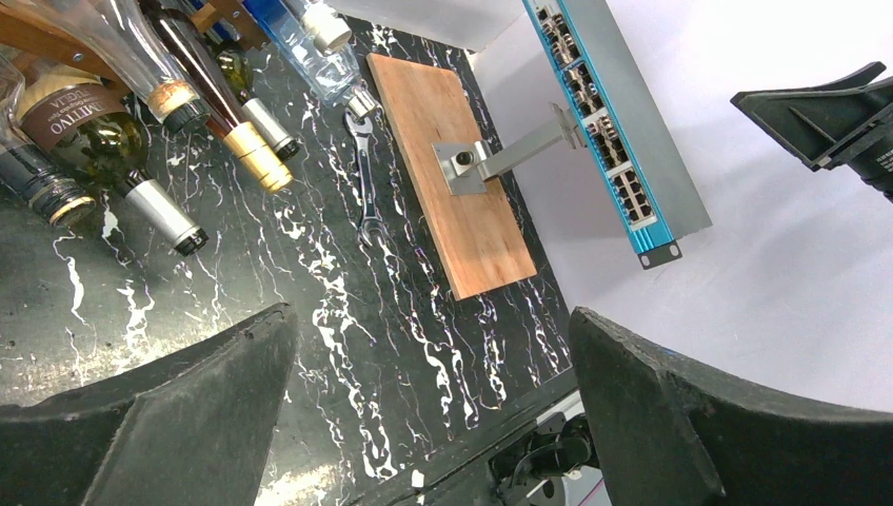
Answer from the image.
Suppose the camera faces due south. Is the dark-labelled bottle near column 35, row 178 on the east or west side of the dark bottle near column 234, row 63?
east
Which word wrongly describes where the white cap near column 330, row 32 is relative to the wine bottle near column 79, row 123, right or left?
left
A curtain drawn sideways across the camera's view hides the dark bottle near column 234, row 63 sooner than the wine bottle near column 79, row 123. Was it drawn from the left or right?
right
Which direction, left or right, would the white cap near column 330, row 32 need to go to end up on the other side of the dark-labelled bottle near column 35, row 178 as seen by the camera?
left
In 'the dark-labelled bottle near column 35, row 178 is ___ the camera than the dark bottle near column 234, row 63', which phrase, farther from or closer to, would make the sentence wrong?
farther from
